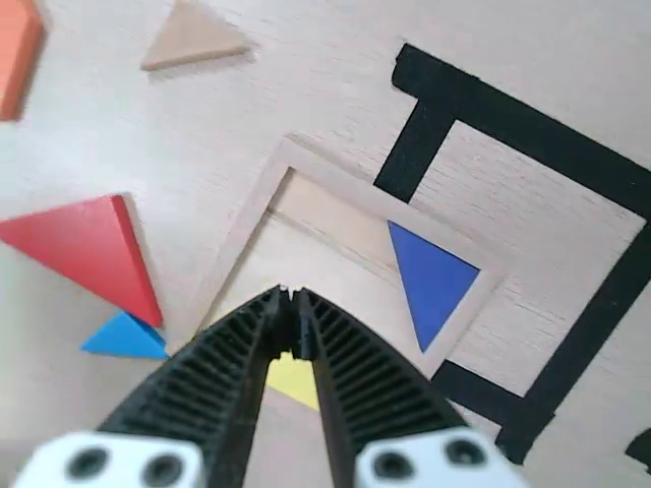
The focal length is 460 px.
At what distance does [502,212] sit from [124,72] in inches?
7.29

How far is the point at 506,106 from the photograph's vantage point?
20.4 centimetres

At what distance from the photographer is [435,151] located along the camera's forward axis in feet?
0.69

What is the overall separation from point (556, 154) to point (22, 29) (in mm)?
242

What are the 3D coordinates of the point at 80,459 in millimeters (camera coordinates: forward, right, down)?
(74, -38, 36)

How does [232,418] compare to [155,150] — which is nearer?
[232,418]

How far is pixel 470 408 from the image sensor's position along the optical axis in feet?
0.78

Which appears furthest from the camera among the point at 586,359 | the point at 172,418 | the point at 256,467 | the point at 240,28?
the point at 256,467

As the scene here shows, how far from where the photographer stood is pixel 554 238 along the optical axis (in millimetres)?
215

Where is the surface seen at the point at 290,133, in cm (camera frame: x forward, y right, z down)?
(21.3, -1.3, -4.8)

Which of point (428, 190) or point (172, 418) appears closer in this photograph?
point (172, 418)

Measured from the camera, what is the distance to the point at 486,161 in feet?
0.68

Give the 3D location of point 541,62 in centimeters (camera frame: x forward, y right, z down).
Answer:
(20.1, 9.6, -7.6)

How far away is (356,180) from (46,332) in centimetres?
17.5

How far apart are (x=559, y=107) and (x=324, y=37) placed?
4.24 inches

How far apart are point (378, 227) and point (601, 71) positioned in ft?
0.38

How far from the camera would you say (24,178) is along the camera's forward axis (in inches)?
8.80

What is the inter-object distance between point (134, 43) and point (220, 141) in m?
0.06

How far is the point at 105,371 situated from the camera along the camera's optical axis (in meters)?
0.24

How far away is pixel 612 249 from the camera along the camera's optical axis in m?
0.21

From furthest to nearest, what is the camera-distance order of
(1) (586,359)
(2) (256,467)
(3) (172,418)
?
1. (2) (256,467)
2. (1) (586,359)
3. (3) (172,418)

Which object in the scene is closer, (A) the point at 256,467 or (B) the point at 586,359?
(B) the point at 586,359

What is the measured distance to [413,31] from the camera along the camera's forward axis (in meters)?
0.20
